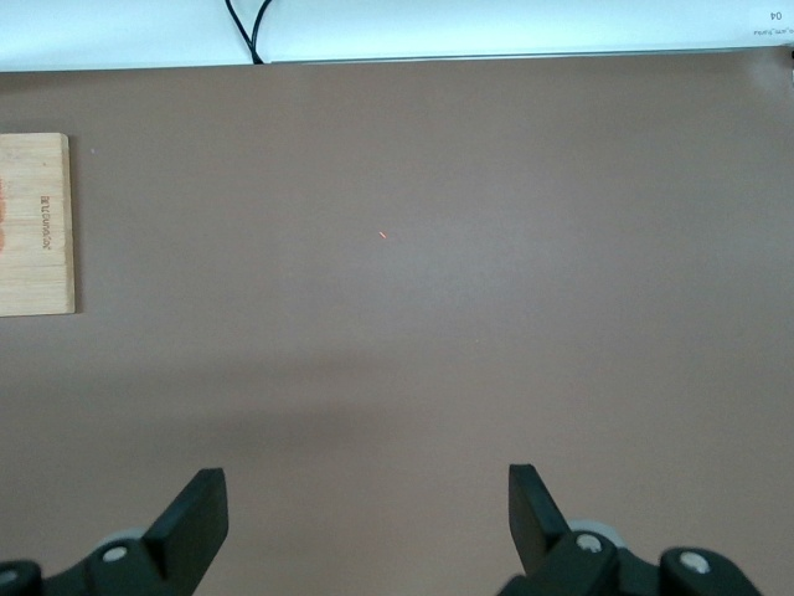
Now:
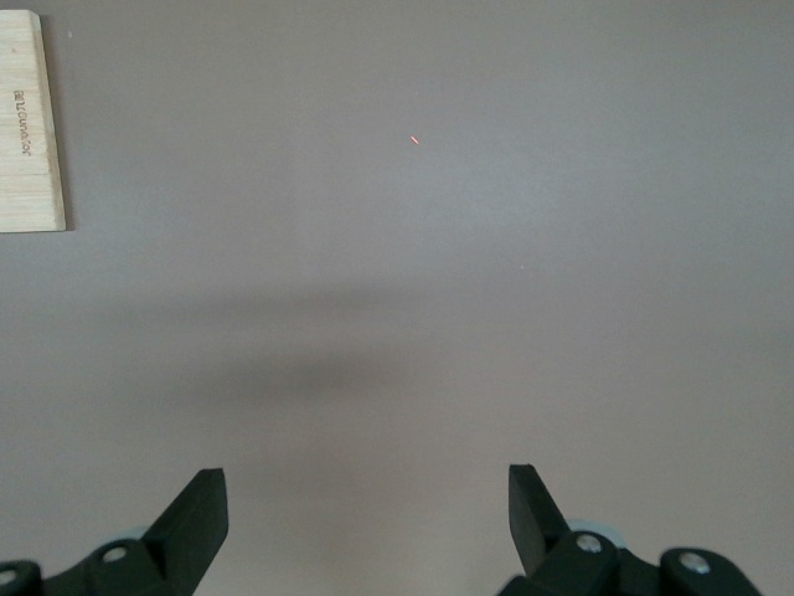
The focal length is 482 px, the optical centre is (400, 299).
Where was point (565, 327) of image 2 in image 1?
[516, 392]
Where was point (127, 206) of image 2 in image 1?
[131, 292]
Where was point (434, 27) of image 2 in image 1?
[397, 145]
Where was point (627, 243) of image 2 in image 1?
[565, 319]
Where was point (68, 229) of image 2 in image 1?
[77, 312]
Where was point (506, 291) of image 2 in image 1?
[464, 361]
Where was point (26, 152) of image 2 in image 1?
[46, 246]
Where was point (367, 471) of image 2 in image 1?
[343, 531]
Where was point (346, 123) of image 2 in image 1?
[324, 221]
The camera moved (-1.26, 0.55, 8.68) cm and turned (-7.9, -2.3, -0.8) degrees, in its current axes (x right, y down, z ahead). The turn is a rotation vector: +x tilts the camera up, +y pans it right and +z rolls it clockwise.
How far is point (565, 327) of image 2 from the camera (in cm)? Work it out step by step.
Same point in image 1: (516, 392)
Lens distortion: small
Corrected for the turn = (516, 392) rotated by (7.9, 2.3, 0.8) degrees = (534, 327)
Shift in x = 534 − 565 = -31 px
Pixels from centre = 534 − 400 = 134 px
Depth = (focal length × move right − pixels from centre × move ahead) / shift = (482 × (-1.26) − 134 × 8.68) / (-31) = (-607.32 − 1163.12) / (-31) = -1770.44 / (-31) = 57.1 cm
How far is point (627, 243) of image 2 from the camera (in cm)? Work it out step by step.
Same point in image 1: (565, 319)
Lens distortion: small
Corrected for the turn = (565, 319) rotated by (7.9, 2.3, 0.8) degrees = (588, 255)
Shift in x = 588 − 627 = -39 px
Pixels from centre = 588 − 400 = 188 px
Depth = (focal length × move right − pixels from centre × move ahead) / shift = (482 × (-1.26) − 188 × 8.68) / (-39) = (-607.32 − 1631.84) / (-39) = -2239.16 / (-39) = 57.4 cm
